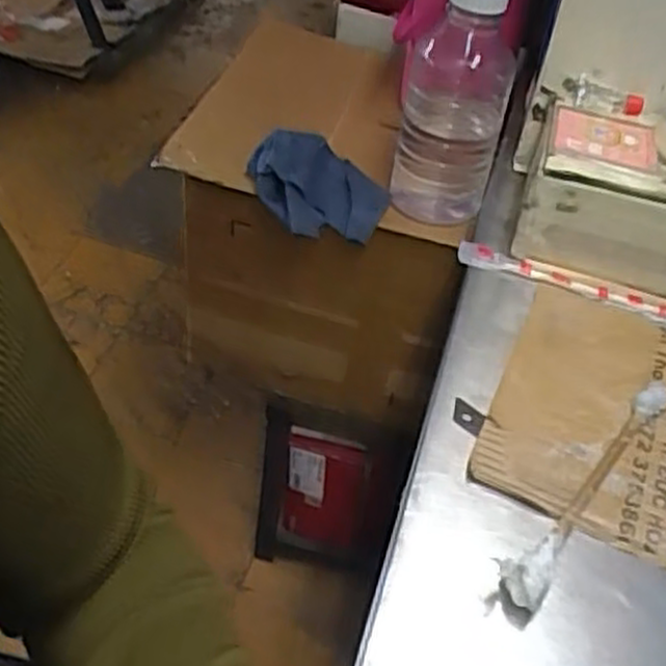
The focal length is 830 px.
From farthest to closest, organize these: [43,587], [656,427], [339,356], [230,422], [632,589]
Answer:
[230,422] → [339,356] → [656,427] → [632,589] → [43,587]

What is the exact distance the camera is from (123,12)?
246.0cm

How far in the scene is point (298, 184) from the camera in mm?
772

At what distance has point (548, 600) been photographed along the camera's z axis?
451 millimetres

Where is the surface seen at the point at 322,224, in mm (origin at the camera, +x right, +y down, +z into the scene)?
(-10, -101, 775)

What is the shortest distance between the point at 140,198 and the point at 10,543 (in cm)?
165.7

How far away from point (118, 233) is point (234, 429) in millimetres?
658

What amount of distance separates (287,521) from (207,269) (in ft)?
1.61

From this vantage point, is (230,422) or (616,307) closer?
(616,307)

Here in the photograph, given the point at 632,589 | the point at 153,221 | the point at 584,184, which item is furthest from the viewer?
the point at 153,221

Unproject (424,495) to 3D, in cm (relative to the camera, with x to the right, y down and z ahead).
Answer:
(5.4, 9.5, 49.4)

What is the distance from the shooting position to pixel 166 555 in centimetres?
36.3

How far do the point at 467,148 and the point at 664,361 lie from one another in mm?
293

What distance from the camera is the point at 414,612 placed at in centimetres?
44.8

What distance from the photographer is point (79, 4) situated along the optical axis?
2361 millimetres

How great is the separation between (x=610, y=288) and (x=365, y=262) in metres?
0.28

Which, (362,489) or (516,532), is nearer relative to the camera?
(516,532)

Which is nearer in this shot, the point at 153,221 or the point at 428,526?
the point at 428,526

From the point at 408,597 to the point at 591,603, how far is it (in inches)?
3.87

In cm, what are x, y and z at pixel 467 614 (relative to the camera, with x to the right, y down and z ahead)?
(7.1, 14.9, 44.9)

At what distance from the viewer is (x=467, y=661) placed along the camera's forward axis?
0.43 m

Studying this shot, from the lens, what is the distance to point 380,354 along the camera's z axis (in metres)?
0.93

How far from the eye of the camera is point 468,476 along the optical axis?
1.668 ft
